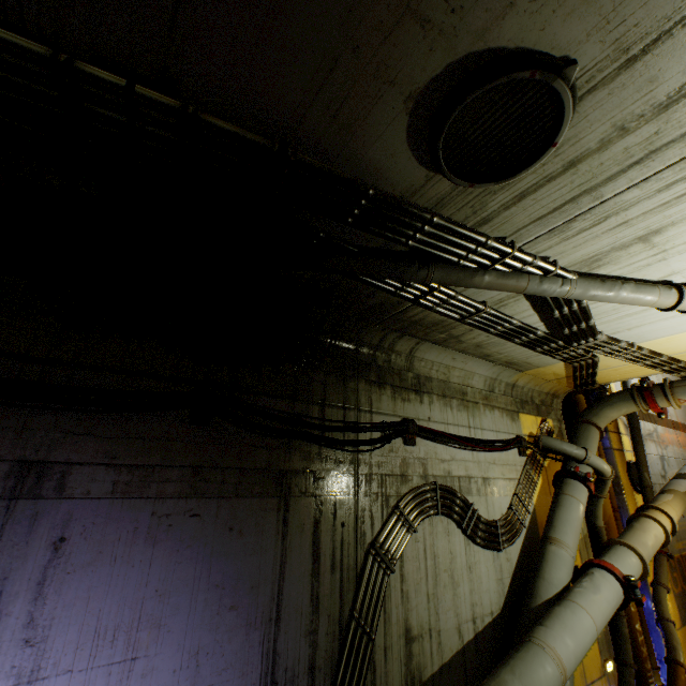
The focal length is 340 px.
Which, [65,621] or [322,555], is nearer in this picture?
[65,621]

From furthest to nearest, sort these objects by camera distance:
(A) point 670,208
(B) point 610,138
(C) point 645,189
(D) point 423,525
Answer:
1. (D) point 423,525
2. (A) point 670,208
3. (C) point 645,189
4. (B) point 610,138

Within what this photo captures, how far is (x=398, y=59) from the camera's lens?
1824 millimetres

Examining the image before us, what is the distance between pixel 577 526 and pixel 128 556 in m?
6.48

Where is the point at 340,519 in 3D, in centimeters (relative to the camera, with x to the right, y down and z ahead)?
(-3, 214, 416)

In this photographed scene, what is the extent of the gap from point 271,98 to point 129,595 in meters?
3.92

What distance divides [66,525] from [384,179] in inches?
147

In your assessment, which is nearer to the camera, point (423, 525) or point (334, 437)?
point (334, 437)

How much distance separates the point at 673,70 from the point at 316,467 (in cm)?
435

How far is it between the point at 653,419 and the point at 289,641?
45.1 feet

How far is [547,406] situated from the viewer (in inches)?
308

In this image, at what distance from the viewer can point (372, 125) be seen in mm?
2168

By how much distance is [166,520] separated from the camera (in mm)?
3191

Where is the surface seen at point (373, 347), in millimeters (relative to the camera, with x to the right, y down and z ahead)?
(465, 73, 5227)

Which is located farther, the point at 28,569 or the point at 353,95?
the point at 28,569

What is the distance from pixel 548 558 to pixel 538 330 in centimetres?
358

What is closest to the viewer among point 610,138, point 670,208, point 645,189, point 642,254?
point 610,138

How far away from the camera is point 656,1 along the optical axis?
1.59 metres

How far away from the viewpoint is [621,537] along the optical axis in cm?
601

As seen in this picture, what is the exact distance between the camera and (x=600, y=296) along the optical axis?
3535 millimetres

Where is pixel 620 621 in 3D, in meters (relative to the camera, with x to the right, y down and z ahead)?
(5.25, 5.27, 6.50)

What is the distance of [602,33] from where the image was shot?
170 cm

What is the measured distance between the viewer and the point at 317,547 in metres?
3.91
